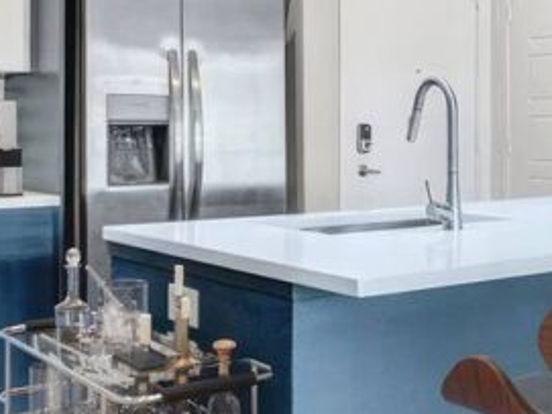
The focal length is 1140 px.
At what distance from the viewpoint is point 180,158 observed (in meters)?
4.21

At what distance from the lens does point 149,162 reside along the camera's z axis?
4.24 metres

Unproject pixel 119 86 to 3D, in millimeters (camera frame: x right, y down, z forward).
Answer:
(-529, -414, 4099)

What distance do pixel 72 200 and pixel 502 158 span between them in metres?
2.64

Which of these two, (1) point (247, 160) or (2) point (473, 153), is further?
(2) point (473, 153)

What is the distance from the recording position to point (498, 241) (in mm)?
2342

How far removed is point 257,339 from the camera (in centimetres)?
217

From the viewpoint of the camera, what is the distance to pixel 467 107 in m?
5.75

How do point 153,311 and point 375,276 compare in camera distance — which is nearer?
point 375,276

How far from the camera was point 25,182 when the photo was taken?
14.2 feet

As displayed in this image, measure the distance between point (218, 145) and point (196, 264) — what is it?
1.99m

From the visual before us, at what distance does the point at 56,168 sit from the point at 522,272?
238cm

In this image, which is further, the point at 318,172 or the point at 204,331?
the point at 318,172

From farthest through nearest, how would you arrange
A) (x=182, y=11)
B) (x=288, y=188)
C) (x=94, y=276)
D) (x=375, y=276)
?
(x=288, y=188)
(x=182, y=11)
(x=94, y=276)
(x=375, y=276)

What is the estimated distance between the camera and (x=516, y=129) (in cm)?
582

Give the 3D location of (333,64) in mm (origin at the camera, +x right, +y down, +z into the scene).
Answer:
(268, -642, 5177)

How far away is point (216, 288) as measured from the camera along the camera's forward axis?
7.56 ft

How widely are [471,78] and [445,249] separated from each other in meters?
3.71

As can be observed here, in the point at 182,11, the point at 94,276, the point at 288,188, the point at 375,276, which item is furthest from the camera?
the point at 288,188

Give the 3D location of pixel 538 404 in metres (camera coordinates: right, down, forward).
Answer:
(0.46, 0.35, 1.95)

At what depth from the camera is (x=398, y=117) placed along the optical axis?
5.46 meters

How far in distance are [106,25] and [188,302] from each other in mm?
2116

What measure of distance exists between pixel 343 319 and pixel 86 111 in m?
2.11
